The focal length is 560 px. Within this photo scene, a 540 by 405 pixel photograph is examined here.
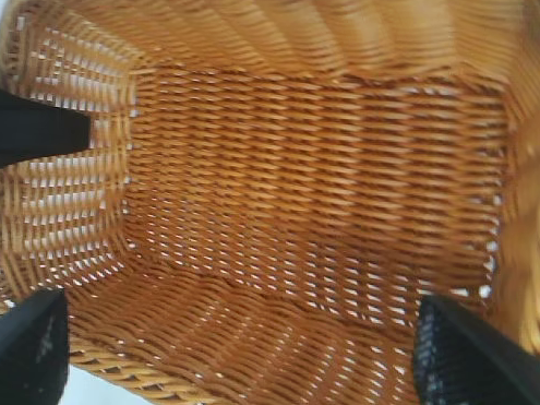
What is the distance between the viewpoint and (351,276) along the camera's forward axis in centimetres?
28.7

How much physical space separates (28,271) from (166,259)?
0.081 metres

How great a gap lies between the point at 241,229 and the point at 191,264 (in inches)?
1.68

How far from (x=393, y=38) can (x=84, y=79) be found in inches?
7.15

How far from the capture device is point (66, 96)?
0.313 metres

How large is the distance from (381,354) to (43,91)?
222 millimetres

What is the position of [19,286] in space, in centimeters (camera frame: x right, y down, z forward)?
(-13.6, 4.6, 30.1)

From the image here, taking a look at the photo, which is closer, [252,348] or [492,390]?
[492,390]

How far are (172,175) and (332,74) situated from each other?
0.122 m

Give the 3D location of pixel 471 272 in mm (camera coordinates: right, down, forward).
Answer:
(90, 31, 259)

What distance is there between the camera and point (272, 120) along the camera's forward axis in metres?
0.312

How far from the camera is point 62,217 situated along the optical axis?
12.80 inches

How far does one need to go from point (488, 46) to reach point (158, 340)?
0.193 m

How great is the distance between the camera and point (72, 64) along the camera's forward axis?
0.313 meters

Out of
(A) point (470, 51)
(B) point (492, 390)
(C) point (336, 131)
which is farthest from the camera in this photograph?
(C) point (336, 131)

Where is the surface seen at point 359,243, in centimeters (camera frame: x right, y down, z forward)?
(4.5, 2.1, 28.5)

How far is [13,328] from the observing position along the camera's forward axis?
0.096 metres

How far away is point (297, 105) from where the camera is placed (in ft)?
0.998

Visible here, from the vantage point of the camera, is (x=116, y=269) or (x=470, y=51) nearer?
(x=470, y=51)

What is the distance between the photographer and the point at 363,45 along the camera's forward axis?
24.5 centimetres

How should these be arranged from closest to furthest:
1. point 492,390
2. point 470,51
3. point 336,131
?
point 492,390, point 470,51, point 336,131

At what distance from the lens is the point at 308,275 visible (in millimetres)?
300
